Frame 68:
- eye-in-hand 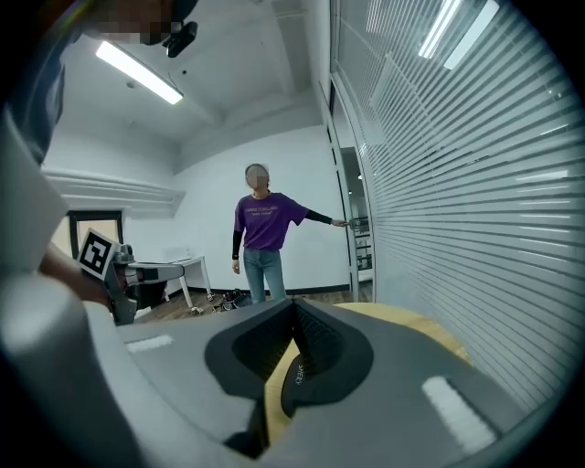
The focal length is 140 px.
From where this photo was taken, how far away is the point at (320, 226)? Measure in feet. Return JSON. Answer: {"answer_ft": 6.0}
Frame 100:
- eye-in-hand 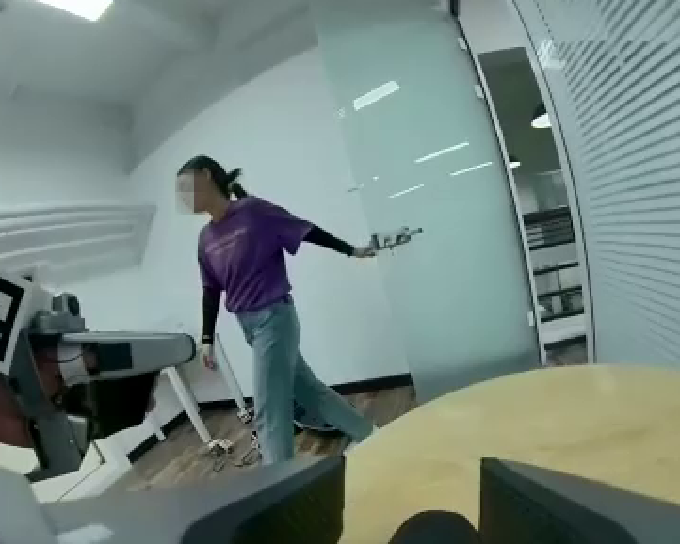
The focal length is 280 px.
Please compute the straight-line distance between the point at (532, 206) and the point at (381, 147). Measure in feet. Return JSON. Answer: {"answer_ft": 3.5}
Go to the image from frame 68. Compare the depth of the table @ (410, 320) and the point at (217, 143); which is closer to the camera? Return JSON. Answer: {"answer": "table @ (410, 320)"}
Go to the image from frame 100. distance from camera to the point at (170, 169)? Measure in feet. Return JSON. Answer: {"answer_ft": 7.8}
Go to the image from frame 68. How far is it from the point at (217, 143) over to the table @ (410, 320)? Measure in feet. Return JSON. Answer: {"answer_ft": 10.0}
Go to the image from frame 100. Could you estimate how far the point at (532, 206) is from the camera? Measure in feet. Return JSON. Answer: {"answer_ft": 5.4}
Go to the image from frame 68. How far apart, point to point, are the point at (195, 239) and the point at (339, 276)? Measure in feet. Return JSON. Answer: {"answer_ft": 8.4}
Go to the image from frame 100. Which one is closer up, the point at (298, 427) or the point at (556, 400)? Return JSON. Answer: {"answer": "point at (556, 400)"}
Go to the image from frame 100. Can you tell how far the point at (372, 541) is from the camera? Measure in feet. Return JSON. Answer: {"answer_ft": 0.6}
